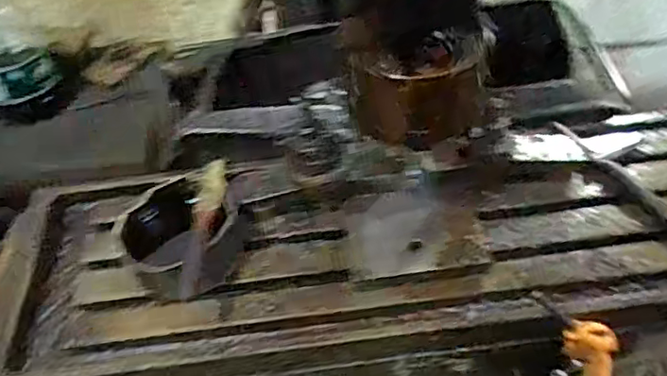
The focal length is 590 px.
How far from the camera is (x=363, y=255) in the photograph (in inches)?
22.35

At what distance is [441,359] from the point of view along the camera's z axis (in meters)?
0.561

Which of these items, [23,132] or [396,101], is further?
[23,132]

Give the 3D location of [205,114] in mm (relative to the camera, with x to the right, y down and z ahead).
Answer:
(-161, -92, 743)

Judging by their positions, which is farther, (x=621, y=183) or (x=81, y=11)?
(x=81, y=11)

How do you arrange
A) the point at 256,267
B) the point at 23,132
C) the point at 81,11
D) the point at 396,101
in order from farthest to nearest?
the point at 81,11
the point at 23,132
the point at 256,267
the point at 396,101

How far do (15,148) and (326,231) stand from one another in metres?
1.086

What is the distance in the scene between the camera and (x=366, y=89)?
1.744 feet

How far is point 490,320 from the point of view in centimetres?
53.6

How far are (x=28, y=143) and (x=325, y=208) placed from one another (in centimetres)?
108.2

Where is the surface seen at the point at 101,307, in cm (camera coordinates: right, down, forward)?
(-23.3, 12.0, 59.1)

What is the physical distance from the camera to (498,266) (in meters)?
0.539

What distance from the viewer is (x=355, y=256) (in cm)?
56.8

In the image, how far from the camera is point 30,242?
0.626m

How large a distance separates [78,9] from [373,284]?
4.743ft

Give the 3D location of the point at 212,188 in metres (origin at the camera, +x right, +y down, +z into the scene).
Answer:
(-0.114, 0.000, 0.555)

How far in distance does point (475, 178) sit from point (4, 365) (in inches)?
18.63

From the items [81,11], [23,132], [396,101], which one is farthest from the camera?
[81,11]

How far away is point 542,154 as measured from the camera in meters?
0.595

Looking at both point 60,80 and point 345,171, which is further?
point 60,80

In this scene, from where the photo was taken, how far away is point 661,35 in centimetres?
207.2

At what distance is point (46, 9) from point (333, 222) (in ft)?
4.649

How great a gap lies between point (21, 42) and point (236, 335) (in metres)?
1.127
